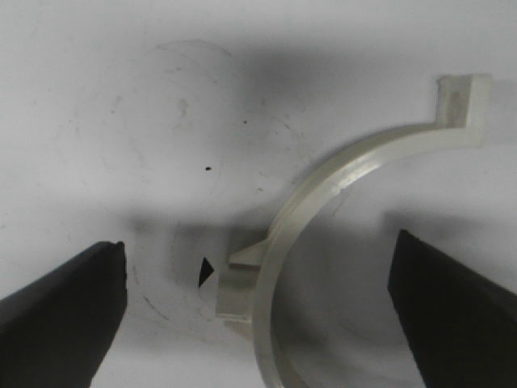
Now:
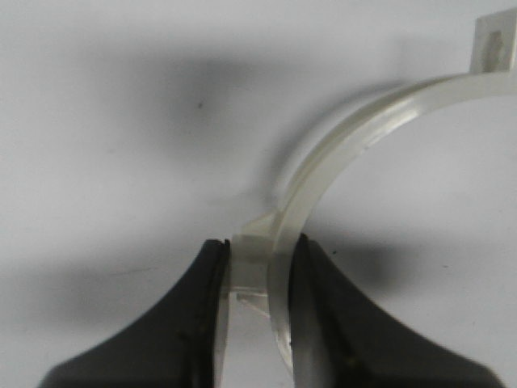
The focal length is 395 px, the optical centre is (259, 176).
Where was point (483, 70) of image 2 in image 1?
moved
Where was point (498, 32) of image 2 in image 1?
moved
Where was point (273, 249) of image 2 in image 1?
moved
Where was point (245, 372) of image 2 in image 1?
out of view
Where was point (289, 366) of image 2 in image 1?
out of view
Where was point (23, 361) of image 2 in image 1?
out of view
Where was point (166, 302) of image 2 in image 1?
on the gripper
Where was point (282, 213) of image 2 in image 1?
moved
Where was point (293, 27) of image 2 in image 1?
out of view
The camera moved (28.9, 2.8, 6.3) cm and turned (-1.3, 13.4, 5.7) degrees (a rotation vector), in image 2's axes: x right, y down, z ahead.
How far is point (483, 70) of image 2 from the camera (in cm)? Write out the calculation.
Match in image 1: it moved, so can't triangulate
Estimated depth ≈ 11.8 cm
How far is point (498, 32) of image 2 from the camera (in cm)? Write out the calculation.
Match in image 1: it moved, so can't triangulate
Estimated depth ≈ 11.3 cm
